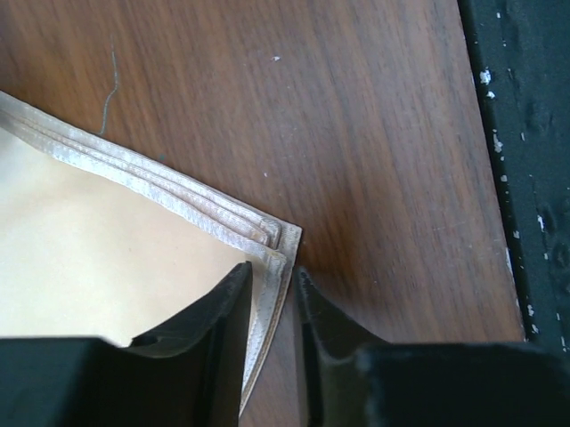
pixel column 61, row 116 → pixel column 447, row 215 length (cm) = 19.2
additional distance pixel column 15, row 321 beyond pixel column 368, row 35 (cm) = 7.4
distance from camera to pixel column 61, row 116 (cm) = 17.7
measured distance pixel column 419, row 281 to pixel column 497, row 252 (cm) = 3.2
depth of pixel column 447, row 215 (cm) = 13.9
